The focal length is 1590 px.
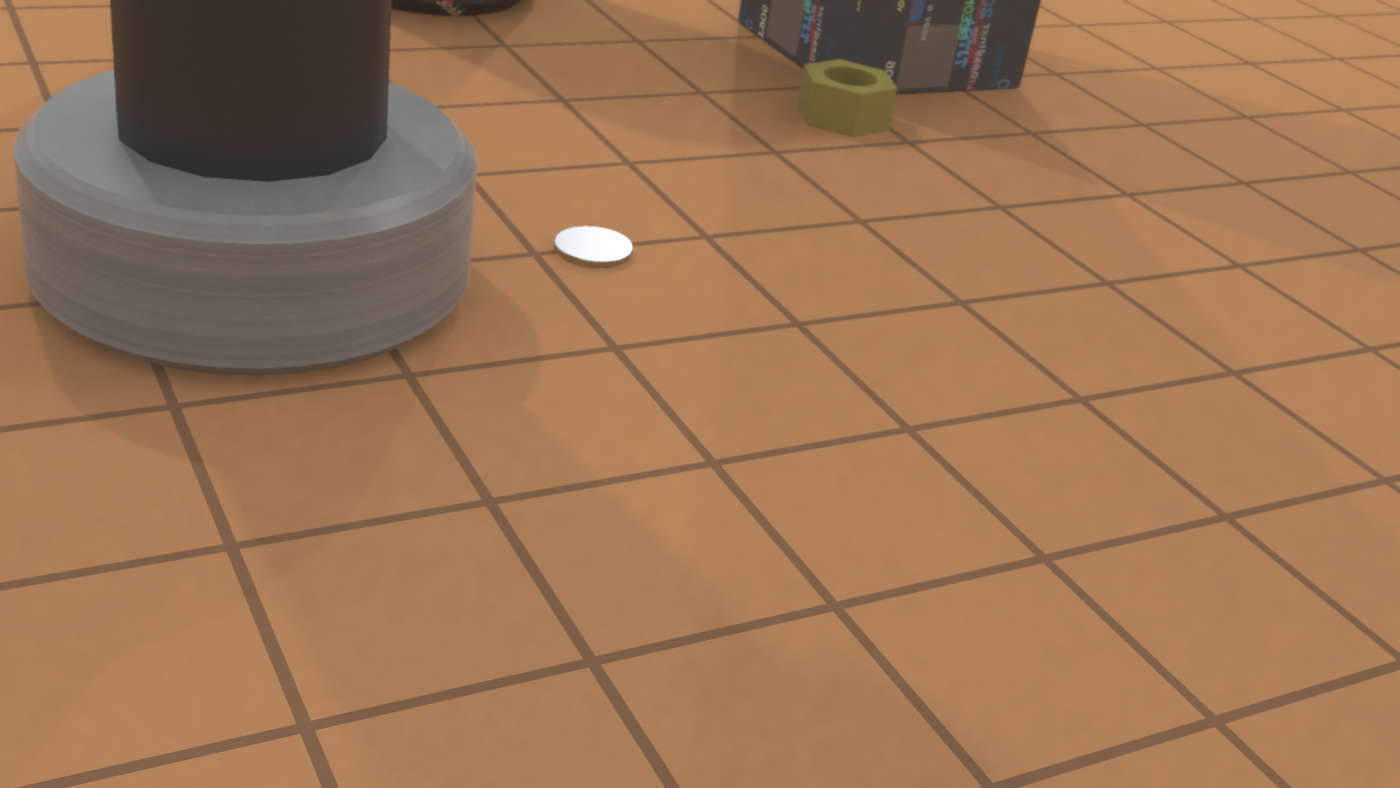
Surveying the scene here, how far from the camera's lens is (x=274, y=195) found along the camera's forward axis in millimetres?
308

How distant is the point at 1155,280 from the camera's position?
414 mm

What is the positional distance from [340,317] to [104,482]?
56 millimetres

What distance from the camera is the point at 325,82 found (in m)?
0.309

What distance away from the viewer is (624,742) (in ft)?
0.793

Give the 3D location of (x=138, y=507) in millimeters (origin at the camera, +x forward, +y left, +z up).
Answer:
(275, 97, -20)

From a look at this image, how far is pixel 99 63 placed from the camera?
0.446 m

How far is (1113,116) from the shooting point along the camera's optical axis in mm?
522

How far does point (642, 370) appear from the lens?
0.339m

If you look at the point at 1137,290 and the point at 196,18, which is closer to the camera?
the point at 196,18

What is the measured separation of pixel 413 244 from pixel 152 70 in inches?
2.31

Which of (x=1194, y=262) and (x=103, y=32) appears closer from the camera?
(x=1194, y=262)

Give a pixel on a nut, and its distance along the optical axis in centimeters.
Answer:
[846, 97], 46.9 centimeters

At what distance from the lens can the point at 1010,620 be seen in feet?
0.920

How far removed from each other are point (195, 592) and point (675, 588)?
0.079m

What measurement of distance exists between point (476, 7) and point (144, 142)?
223 mm

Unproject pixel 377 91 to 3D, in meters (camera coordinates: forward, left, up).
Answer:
(0.325, 0.066, 0.062)

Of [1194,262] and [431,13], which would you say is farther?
[431,13]
